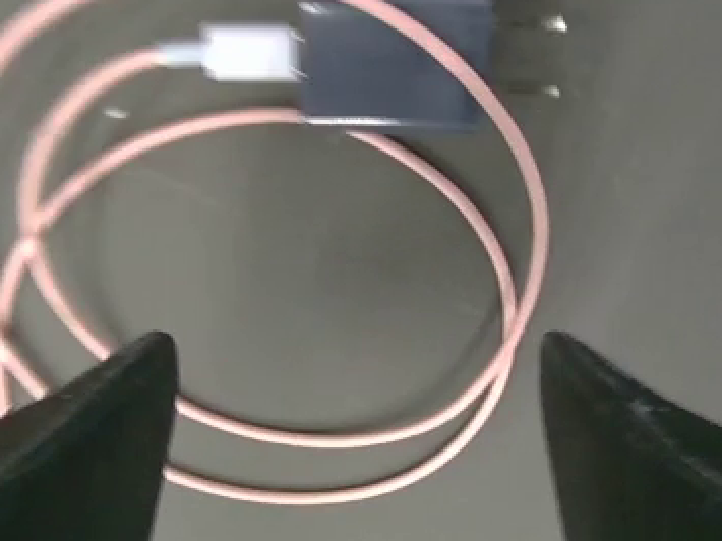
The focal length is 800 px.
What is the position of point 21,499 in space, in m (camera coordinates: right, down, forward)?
(-0.034, 0.023, 0.081)

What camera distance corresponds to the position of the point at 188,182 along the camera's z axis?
0.594 feet

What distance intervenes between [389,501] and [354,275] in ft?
0.23

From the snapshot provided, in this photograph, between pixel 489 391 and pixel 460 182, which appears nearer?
pixel 460 182

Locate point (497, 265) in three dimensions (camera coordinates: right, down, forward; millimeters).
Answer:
(32, -1, 184)

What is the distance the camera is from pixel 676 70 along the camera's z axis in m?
0.16

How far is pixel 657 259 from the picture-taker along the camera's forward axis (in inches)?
7.19

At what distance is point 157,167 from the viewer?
18.0 cm

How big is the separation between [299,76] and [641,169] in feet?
0.26

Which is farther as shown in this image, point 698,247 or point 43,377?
point 43,377

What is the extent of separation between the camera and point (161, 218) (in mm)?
185

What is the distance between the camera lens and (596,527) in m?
0.11

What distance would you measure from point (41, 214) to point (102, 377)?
0.09m

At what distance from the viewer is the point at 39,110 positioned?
0.18 metres

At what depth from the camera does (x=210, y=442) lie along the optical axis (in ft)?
0.70

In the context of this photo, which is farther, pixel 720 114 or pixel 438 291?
pixel 438 291

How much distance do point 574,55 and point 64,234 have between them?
123 mm

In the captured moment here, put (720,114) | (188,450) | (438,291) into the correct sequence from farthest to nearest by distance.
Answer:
(188,450)
(438,291)
(720,114)

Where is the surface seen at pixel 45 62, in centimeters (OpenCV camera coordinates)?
(-6.8, -4.5, 17.1)

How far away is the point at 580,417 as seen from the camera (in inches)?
4.68

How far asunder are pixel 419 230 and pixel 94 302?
81 millimetres

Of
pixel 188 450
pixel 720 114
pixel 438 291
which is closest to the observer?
pixel 720 114

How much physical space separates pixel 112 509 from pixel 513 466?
0.417 feet
